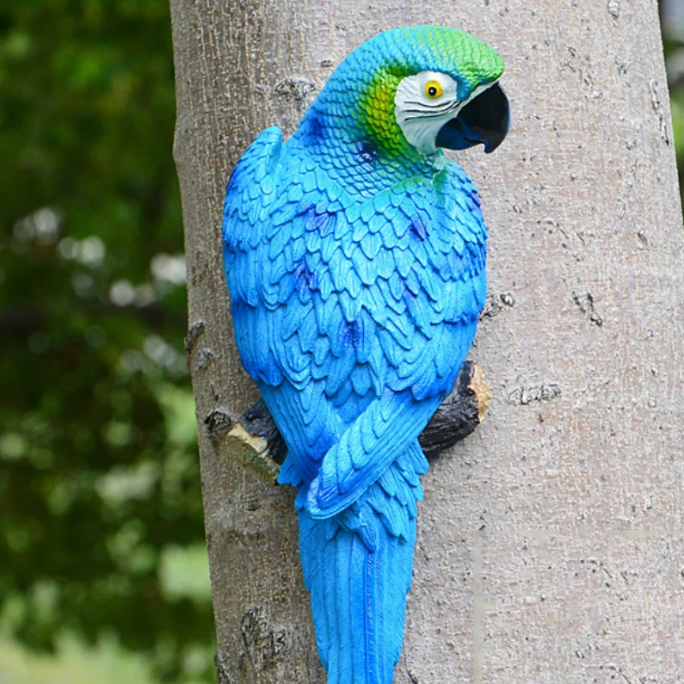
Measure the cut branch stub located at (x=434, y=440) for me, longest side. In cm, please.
Probably 10.3 centimeters.
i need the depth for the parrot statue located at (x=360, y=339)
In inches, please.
Somewhere near 25.9 inches.
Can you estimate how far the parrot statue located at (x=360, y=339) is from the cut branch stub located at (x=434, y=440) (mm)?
49 millimeters
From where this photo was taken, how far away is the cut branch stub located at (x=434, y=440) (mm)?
Roughly 673 millimeters from the viewpoint.
